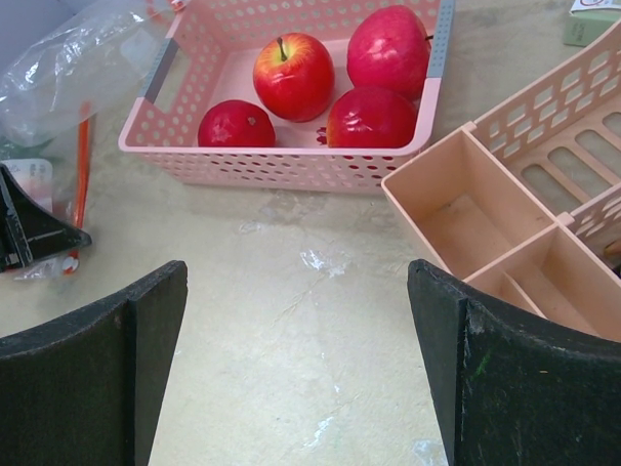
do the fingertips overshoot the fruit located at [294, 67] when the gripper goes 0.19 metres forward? nope
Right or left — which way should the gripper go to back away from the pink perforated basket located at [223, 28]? right
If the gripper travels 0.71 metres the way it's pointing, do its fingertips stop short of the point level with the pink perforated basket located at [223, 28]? nope
